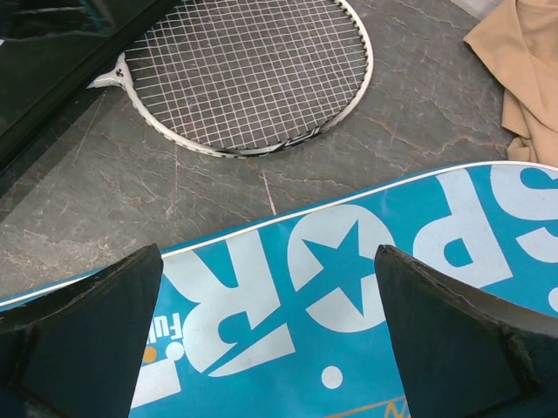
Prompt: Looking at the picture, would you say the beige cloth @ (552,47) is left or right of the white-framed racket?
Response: right

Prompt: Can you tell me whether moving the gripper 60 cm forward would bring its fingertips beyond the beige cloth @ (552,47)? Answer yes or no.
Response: Yes

